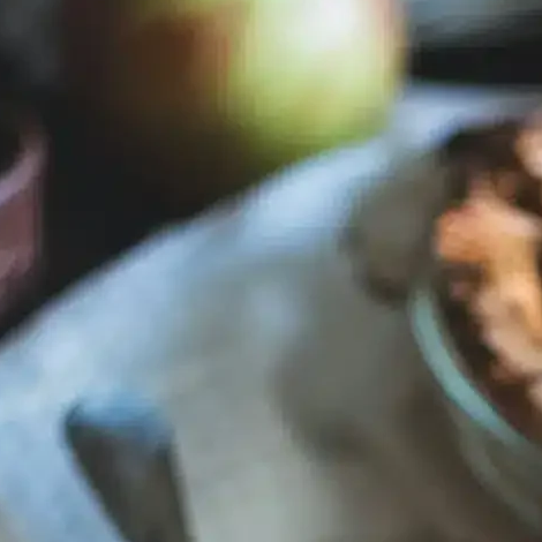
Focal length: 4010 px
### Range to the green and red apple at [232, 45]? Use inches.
It's about 36.0 inches away.

